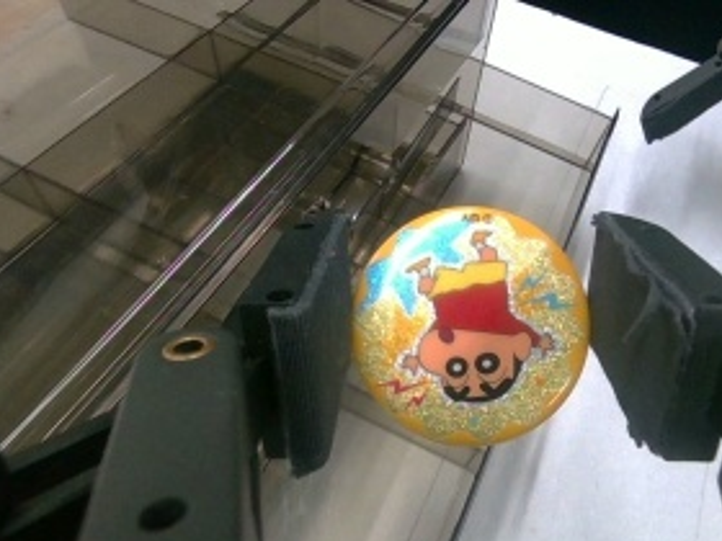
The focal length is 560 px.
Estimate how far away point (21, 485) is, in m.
0.063
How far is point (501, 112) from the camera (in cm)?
23.6
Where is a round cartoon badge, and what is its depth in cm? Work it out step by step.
Pixel: (468, 302)
Endpoints: (471, 207), (471, 444)
Size in the image = 444 - 207 = 237 px
True size ≈ 3.9 cm
Depth = focal length · true size / size in the image = 560 · 3.9 / 237 = 9.2 cm
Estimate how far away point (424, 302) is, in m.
0.092
